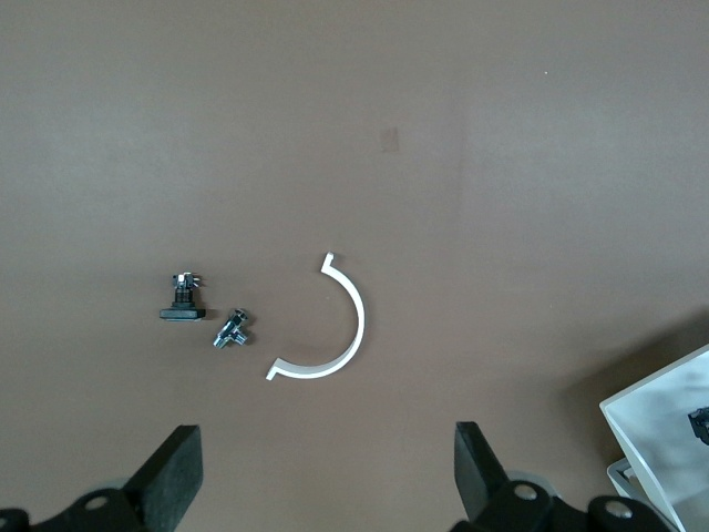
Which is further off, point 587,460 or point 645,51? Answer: Comparing point 645,51 and point 587,460, the more distant object is point 587,460.
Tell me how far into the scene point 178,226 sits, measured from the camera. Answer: From the viewpoint of this photo, point 178,226 is 58.0cm away.
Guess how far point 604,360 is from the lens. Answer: The estimated depth of point 604,360 from the camera is 60.0cm.
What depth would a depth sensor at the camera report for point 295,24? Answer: Point 295,24 is at a depth of 53.7cm.
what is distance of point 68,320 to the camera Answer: Point 68,320 has a depth from the camera of 60.3cm.
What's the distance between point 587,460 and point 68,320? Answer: The distance from point 587,460 to point 68,320 is 77.5cm.
